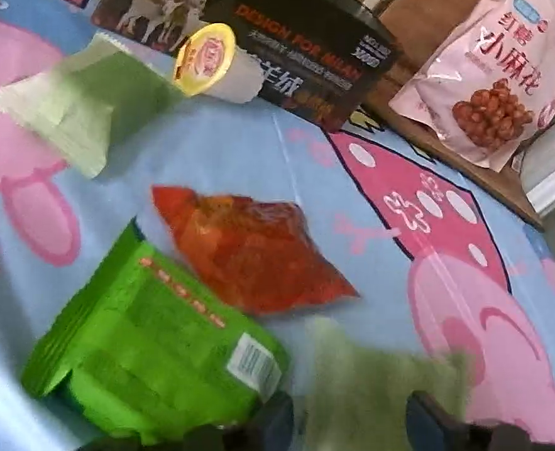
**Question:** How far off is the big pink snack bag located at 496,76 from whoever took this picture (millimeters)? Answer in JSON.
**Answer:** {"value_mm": 449}

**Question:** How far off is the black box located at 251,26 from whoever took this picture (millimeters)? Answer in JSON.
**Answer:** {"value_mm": 285}

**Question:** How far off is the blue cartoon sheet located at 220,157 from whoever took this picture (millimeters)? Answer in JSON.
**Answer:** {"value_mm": 246}

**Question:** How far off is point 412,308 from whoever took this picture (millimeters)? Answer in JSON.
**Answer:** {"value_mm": 256}

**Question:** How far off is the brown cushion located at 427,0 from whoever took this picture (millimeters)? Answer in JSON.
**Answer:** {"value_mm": 470}

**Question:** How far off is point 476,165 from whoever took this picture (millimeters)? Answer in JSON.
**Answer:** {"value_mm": 545}

